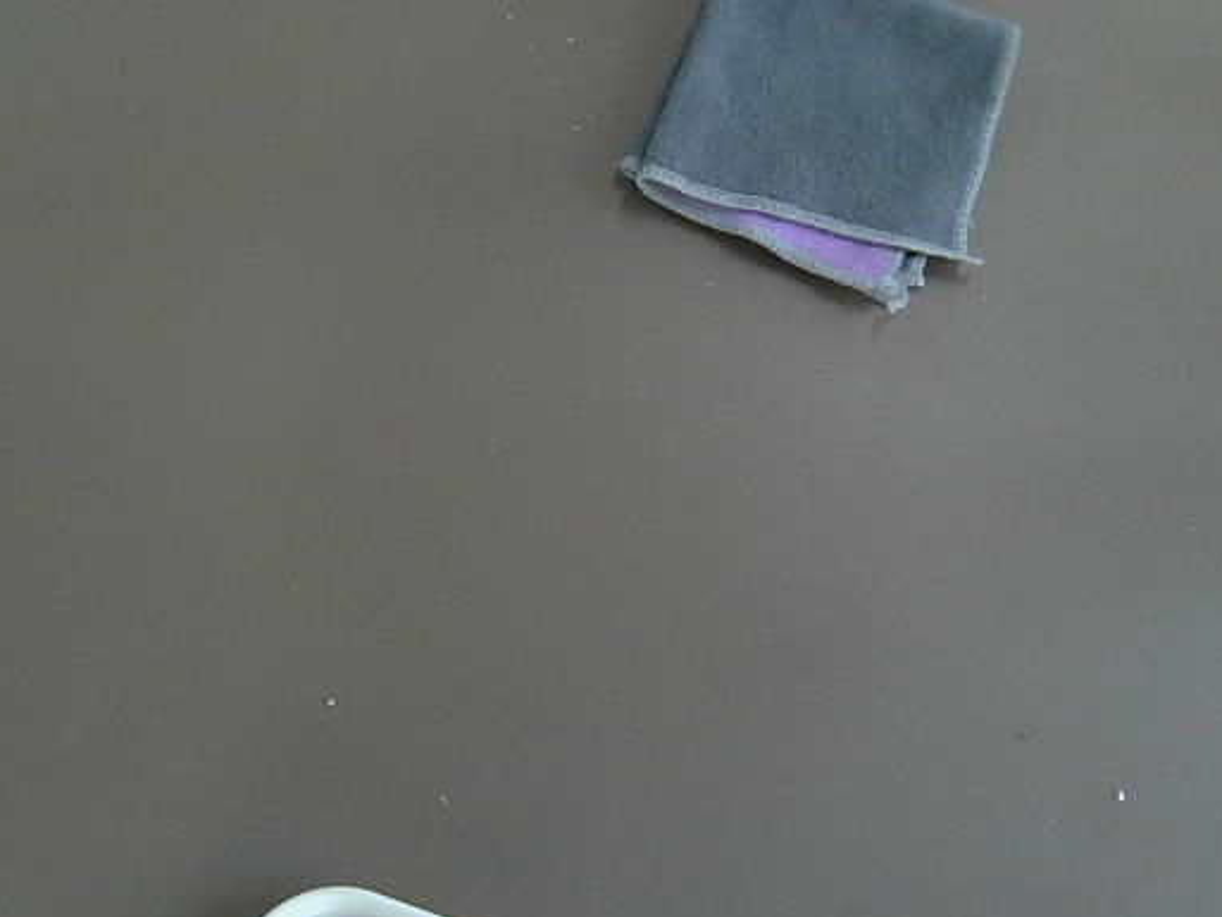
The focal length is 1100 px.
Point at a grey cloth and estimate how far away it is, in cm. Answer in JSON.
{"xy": [839, 117], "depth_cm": 42.7}
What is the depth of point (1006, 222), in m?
0.429
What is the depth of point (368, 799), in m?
0.377
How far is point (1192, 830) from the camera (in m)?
0.378
